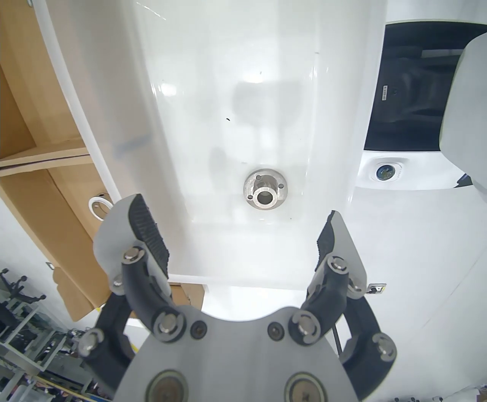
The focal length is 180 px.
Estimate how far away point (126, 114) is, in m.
0.172
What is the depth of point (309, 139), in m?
0.201
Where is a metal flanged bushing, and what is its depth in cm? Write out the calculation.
Pixel: (266, 187)
Edge pixels: (243, 191), (287, 187)
Span in the image = √((287 - 243)² + (191 - 187)²) = 44 px
True span ≈ 5.5 cm
Distance = focal length × true span / span in the image = 180 × 5.5 / 44 = 22.5 cm
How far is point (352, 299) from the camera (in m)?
0.075
